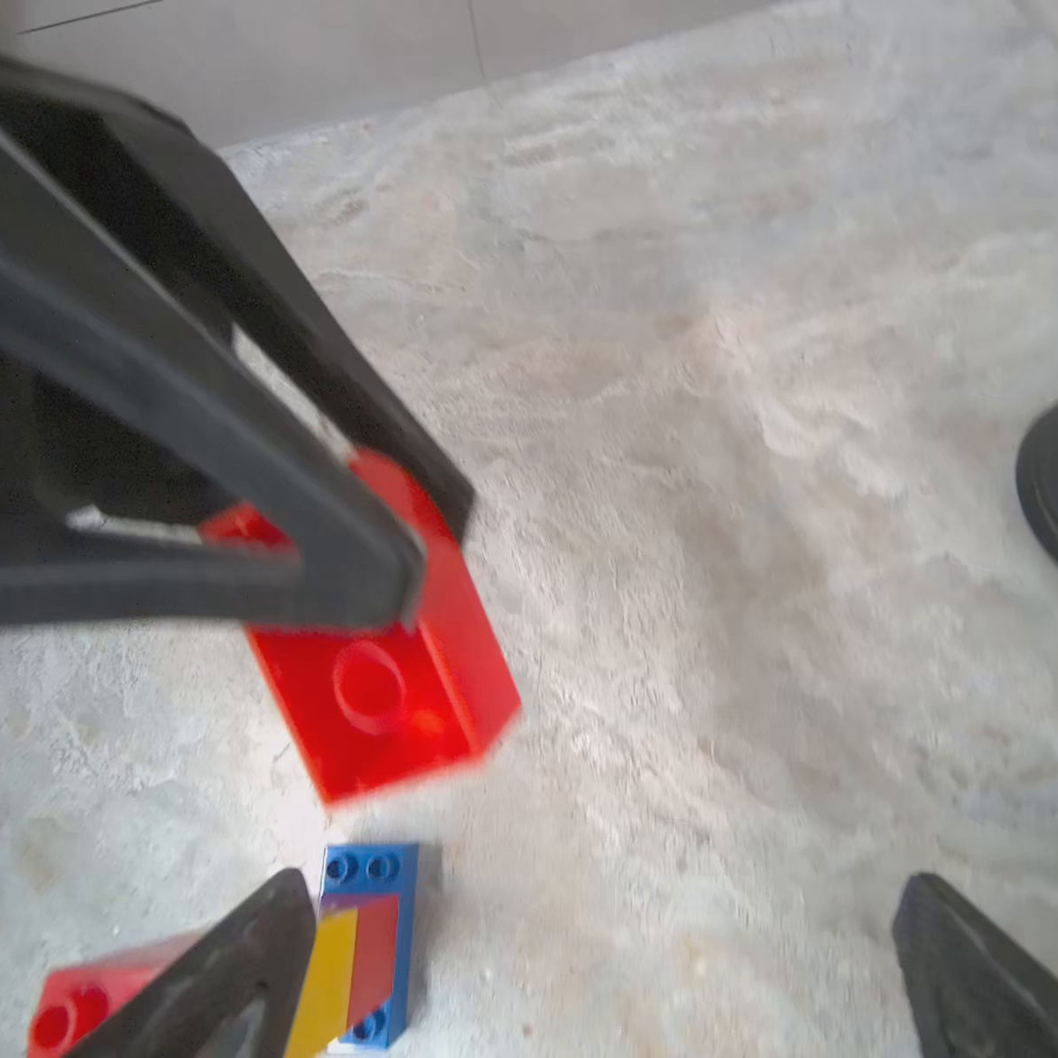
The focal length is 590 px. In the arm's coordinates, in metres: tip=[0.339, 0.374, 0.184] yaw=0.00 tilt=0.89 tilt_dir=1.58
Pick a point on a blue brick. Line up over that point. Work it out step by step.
Blue brick: pixel (361, 868)
Going straight down, the gripper lands at: (610, 867)
Gap right in the image ≈ -0.096 m
Gap up in the image ≈ -0.001 m
Image right, in the arm's axes = (cos(yaw), sin(yaw)) = (cos(0.00), sin(0.00)) = (1.000, 0.000)
Image up, in the arm's axes = (-sin(yaw), cos(yaw)) = (0.000, 1.000)
Move = gap right · image right + gap up · image up = -0.096 · (1.000, 0.000) + (-0.001) · (0.000, 1.000) = (-0.096, -0.001) m
Goal = tip + move = (0.339, 0.374) + (-0.096, -0.001) = (0.243, 0.373) m
Length of the move = √((-0.096)² + (-0.001)²) = 0.096 m
Lined up before the move (within 0.02 m)? 0.096 ≥ 0.02, so no
